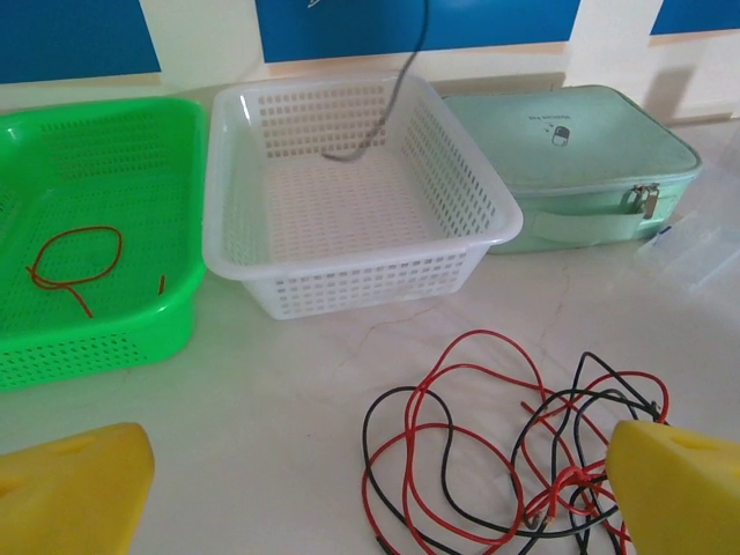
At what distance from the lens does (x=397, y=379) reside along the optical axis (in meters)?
0.392

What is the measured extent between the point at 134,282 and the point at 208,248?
0.542 feet

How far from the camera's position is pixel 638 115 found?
544mm

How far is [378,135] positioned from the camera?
634 mm

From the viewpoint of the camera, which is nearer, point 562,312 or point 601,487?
point 601,487

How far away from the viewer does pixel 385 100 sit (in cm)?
60.9

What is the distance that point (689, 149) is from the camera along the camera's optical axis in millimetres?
486

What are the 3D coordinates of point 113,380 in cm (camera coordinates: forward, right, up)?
(39.0, -22.2, -9.0)

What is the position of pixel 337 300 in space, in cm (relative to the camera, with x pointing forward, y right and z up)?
(40.1, -3.0, -2.0)

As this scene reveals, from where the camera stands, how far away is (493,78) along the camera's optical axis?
641 mm

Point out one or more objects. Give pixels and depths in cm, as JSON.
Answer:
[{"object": "green basket", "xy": [116, 335], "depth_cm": 34.2}, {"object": "white basket", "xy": [347, 289], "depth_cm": 38.4}]

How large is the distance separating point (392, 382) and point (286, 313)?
11.2 centimetres

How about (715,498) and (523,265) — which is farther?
(523,265)

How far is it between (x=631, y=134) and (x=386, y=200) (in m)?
0.290

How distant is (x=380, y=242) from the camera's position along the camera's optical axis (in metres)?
0.505

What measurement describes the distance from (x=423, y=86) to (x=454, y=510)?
470mm

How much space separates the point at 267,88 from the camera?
0.567m

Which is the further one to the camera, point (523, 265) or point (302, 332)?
point (523, 265)
